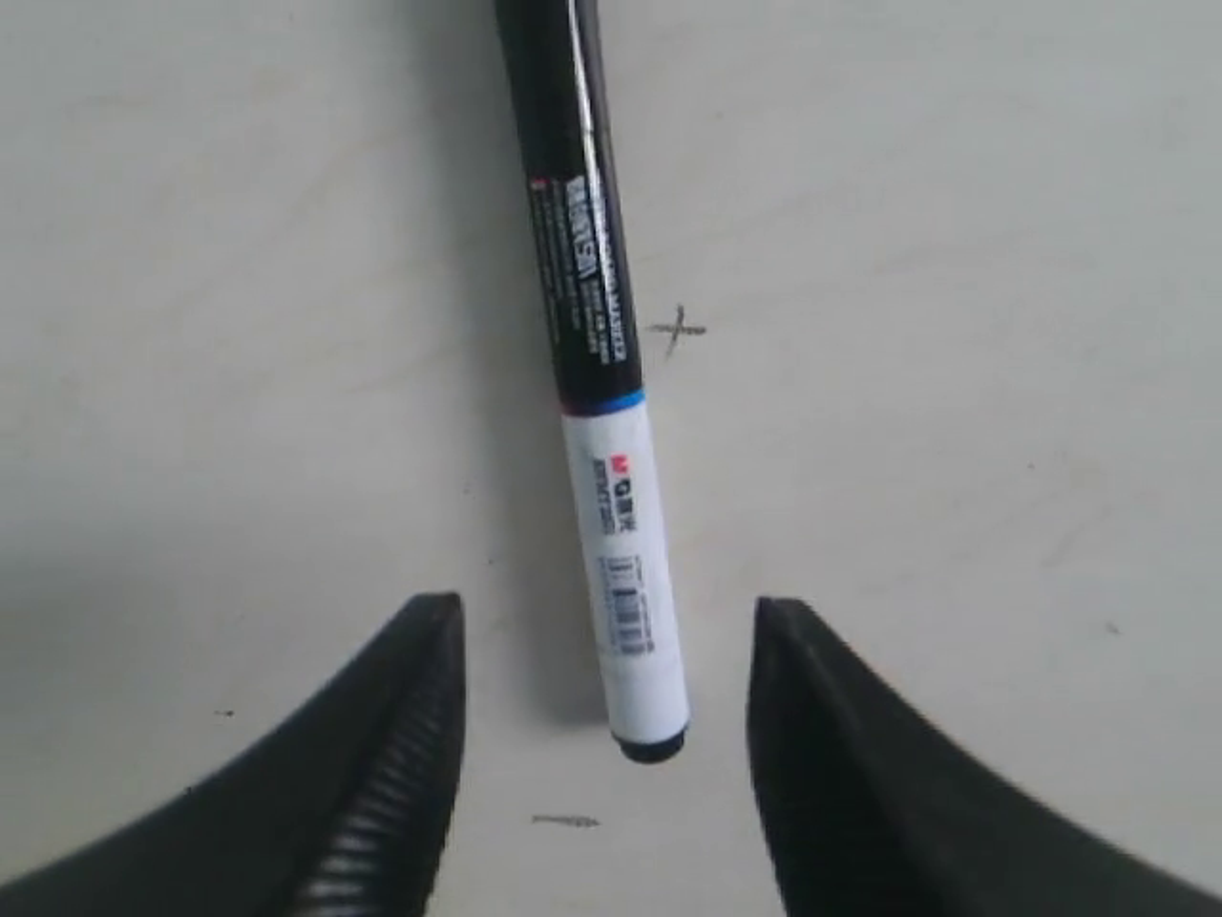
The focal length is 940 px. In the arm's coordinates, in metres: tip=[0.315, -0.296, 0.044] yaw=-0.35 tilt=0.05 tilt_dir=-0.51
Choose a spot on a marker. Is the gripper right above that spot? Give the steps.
Marker: pixel (604, 440)
Going straight down, the gripper lands at: (606, 517)
Error right in the picture ≈ -0.001 m
Error up in the picture ≈ 0.014 m
Picture right, in the arm's axes = (cos(yaw), sin(yaw)) = (cos(-0.35), sin(-0.35)) = (0.939, -0.343)
Picture up, in the arm's axes = (-sin(yaw), cos(yaw)) = (0.343, 0.939)
Move = error right × picture right + error up × picture up = -0.001 × (0.939, -0.343) + 0.014 × (0.343, 0.939) = (0.004, 0.013) m
New position = tip + move = (0.315, -0.296) + (0.004, 0.013) = (0.319, -0.283) m
Distance to move = √(0.004² + 0.013²) = 0.014 m
Lined up (within 0.02 m)? 0.014 < 0.02, so yes
